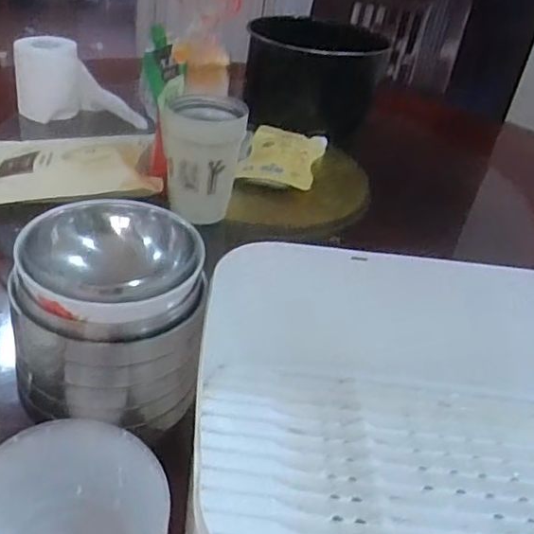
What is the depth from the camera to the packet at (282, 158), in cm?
89.7
